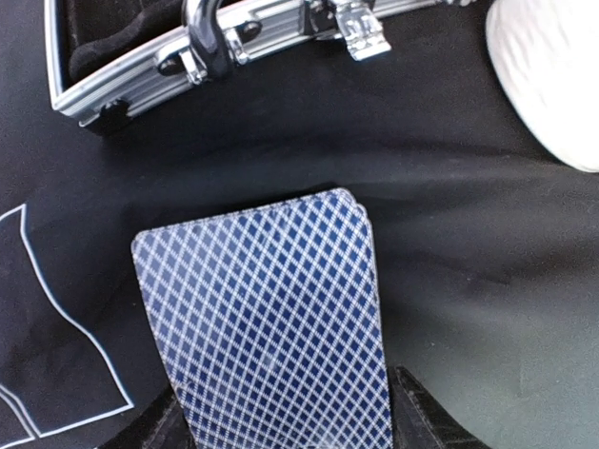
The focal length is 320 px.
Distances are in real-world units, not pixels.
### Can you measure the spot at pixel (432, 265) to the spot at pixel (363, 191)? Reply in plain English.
~3.5 cm

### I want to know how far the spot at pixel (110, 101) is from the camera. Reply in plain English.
That's 9.3 cm.

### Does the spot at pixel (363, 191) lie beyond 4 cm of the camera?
Yes.

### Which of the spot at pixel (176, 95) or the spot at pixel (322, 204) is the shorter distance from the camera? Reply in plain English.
The spot at pixel (322, 204), it seems.

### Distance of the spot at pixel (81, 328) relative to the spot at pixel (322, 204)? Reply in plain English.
Close to 10.2 cm.

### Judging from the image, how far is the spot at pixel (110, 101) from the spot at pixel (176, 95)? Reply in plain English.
It comes to 2.5 cm.

